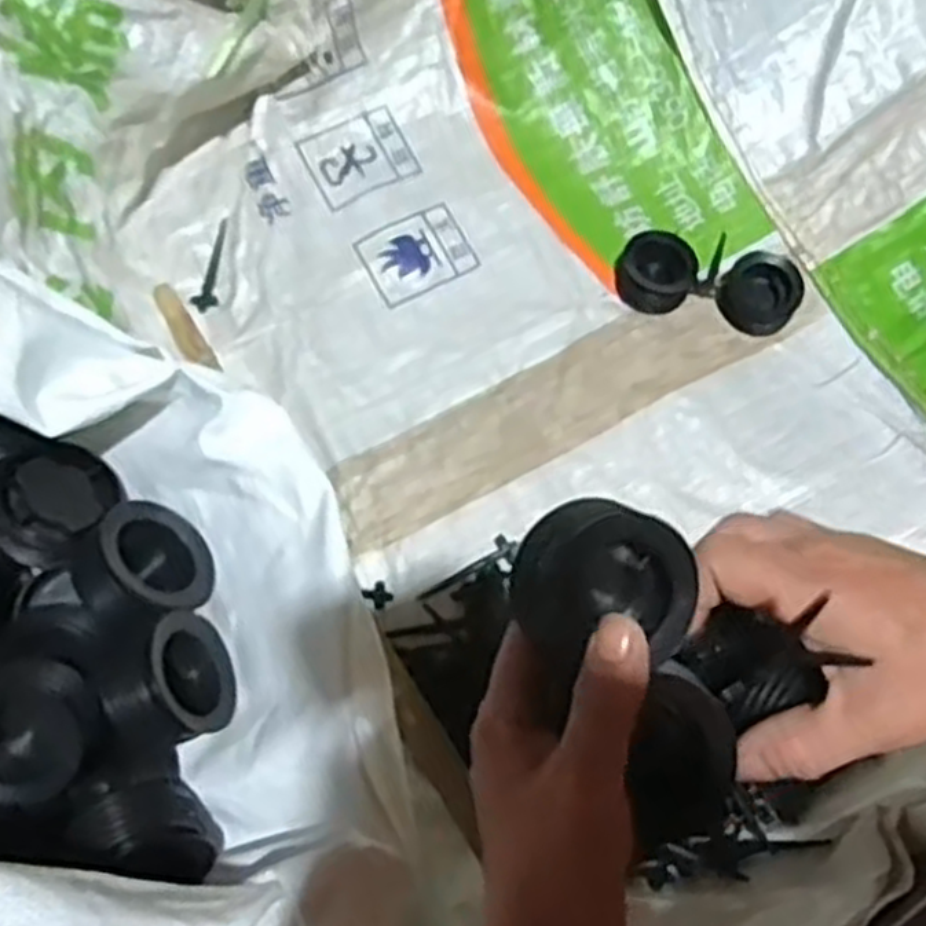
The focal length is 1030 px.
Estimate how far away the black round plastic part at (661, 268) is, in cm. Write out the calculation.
Opposite edges: (613, 273), (699, 273)
Real span ≈ 6.7 cm
Span in the image = 699 - 613 = 86 px
Depth = focal length · real span / span in the image = 1030 · 6.7 / 86 = 80.2 cm
